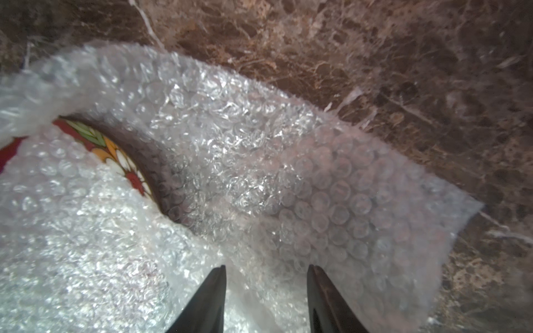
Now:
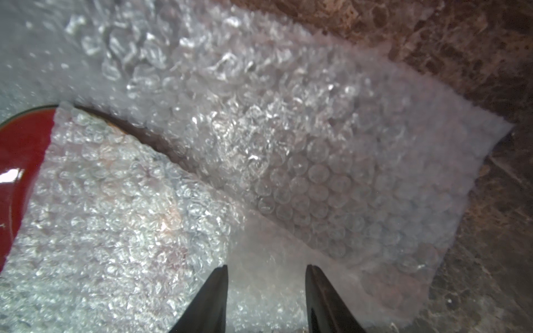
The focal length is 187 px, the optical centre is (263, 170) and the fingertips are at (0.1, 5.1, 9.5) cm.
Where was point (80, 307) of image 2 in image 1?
[44, 316]
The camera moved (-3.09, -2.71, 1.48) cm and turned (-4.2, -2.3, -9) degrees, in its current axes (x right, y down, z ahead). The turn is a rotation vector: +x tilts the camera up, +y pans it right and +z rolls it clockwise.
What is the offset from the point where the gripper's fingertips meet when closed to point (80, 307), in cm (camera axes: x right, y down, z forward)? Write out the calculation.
In image 1: (44, 316)
Lens distortion: small
Corrected for the turn = (44, 316) rotated by (4.2, 2.3, 9) degrees = (53, 258)
Parallax in y = 258 − 307 = -49 px
Pixels from centre = 258 − 170 = 88 px
Depth = (focal length × move down − pixels from centre × move ahead) ÷ parallax = (187 × (-2.71) − 88 × 1.48) ÷ (-49) = (-506.77 − 130.24) ÷ (-49) = -637.01 ÷ (-49) = 13.0 cm
Right of the camera ≈ -12.8 cm
Down from the camera ≈ 8.9 cm
From the fingertips = (right, down, depth) − fingertips = (-12.8, 8.9, 13.0) − (0.1, 5.1, 9.5) = (-12.9, 3.8, 3.5) cm
Between the fingers? no
